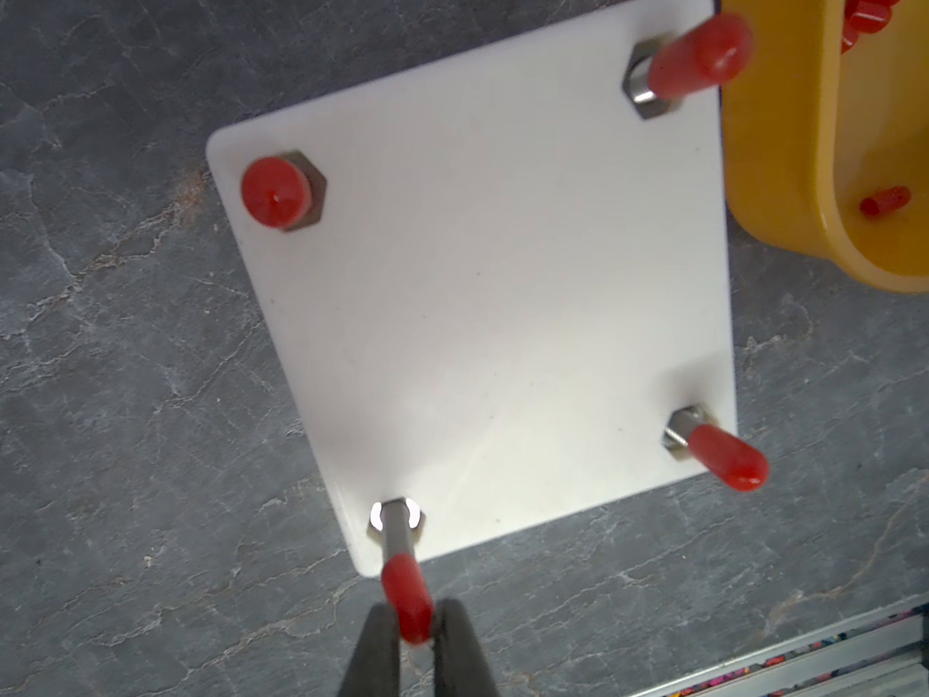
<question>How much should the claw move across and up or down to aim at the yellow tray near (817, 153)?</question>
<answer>right: 5.1 in and up: 3.0 in</answer>
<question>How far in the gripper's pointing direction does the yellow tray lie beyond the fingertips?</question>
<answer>3.9 in</answer>
